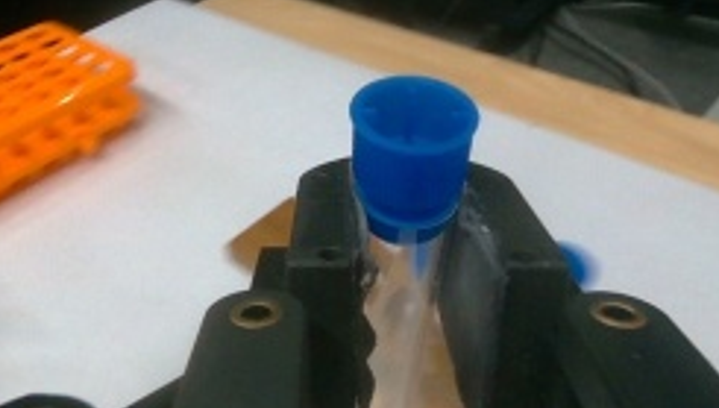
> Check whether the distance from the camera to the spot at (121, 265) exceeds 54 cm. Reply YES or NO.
NO.
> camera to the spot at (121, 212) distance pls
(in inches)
Close to 14.8 in.
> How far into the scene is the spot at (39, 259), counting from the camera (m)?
Around 0.350 m.
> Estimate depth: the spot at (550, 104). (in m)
About 0.470 m.
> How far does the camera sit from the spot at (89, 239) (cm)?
The depth is 36.0 cm.
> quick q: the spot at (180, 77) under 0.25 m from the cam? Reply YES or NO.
NO.
